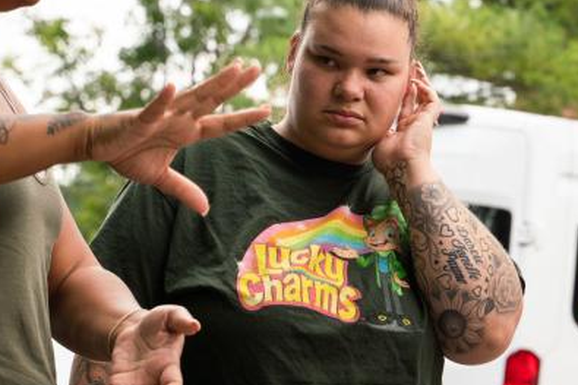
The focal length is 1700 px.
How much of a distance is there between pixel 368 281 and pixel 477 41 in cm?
1951

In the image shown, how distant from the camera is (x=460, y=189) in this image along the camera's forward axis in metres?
9.60

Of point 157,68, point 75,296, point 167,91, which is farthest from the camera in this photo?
point 157,68

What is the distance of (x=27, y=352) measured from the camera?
8.15ft

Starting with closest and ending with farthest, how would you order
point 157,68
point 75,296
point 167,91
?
1. point 167,91
2. point 75,296
3. point 157,68

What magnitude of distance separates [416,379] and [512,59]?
64.7ft

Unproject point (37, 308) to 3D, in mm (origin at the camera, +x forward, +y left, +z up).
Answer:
(2513, 365, -169)

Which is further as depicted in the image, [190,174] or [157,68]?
[157,68]

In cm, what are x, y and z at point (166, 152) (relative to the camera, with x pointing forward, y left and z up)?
(232, 16, 5)

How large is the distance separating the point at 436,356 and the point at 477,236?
0.22m

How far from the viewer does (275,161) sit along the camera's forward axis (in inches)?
113

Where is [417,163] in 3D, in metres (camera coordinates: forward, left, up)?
(2.88, -0.22, 0.05)

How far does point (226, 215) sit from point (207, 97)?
0.56 meters

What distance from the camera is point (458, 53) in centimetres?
2241

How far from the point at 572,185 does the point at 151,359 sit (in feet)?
24.8

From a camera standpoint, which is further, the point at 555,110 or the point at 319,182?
the point at 555,110

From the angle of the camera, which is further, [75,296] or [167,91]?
[75,296]

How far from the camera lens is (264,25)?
19.8 metres

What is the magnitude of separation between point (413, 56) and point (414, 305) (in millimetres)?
465

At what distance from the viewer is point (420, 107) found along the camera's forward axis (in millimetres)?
2958

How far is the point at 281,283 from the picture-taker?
2717mm

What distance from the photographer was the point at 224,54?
2019 centimetres

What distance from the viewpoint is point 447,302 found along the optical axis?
2793 millimetres
